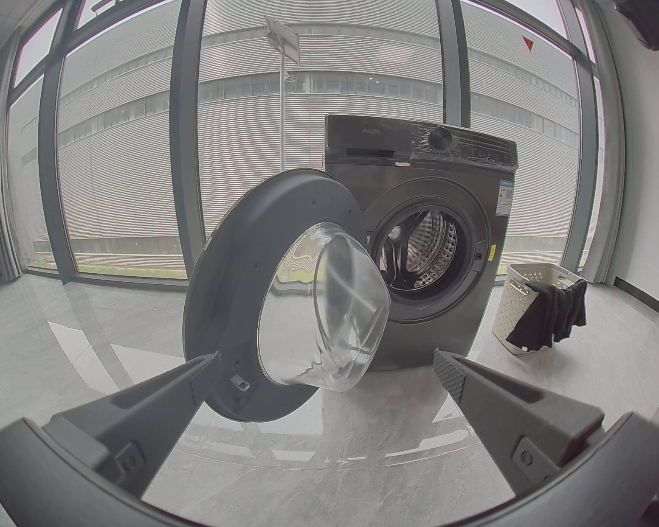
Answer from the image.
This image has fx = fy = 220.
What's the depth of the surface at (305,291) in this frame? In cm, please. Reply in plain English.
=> In camera coordinates, the surface at (305,291) has a depth of 28.8 cm.
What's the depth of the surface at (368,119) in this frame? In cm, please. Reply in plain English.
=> In camera coordinates, the surface at (368,119) has a depth of 45.7 cm.
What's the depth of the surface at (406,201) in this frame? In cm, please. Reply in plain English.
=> In camera coordinates, the surface at (406,201) has a depth of 54.1 cm.
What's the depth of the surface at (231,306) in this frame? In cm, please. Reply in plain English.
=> In camera coordinates, the surface at (231,306) has a depth of 22.5 cm.
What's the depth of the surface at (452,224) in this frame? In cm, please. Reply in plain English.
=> In camera coordinates, the surface at (452,224) has a depth of 60.2 cm.
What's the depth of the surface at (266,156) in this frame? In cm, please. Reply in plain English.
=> In camera coordinates, the surface at (266,156) has a depth of 106.1 cm.
